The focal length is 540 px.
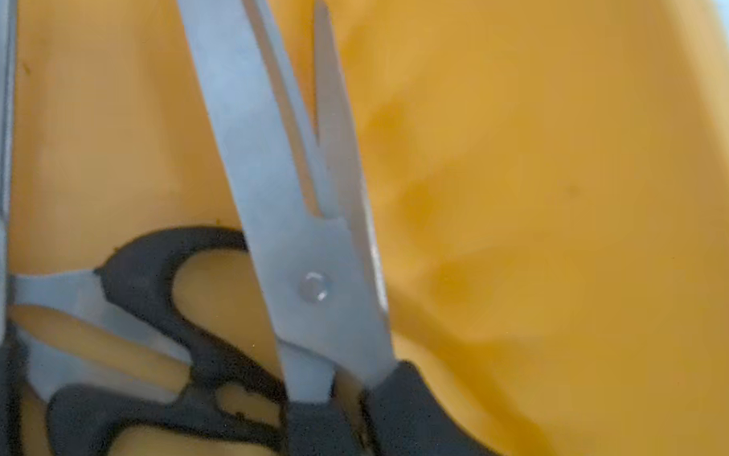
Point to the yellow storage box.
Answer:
(549,70)

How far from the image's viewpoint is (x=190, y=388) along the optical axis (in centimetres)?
9.6

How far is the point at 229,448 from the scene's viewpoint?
0.101 meters

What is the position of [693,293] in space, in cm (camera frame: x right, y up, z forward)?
(3.8, -0.8, 7.4)

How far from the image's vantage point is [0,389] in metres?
0.080

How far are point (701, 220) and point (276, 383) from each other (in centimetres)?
6.8

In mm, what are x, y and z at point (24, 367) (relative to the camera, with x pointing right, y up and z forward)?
(-61, -23, 86)

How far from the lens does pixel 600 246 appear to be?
82mm

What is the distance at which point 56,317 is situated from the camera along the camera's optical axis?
3.61 inches

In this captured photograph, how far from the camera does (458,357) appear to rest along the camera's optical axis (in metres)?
0.108

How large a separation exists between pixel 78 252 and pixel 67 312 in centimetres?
1.2

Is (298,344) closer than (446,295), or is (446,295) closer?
(298,344)

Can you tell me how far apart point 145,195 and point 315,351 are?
0.155 feet

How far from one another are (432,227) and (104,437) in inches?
2.83

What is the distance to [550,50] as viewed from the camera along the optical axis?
8.4 centimetres

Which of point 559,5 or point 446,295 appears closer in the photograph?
point 559,5

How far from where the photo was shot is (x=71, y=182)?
0.322ft

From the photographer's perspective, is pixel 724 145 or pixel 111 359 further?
pixel 111 359
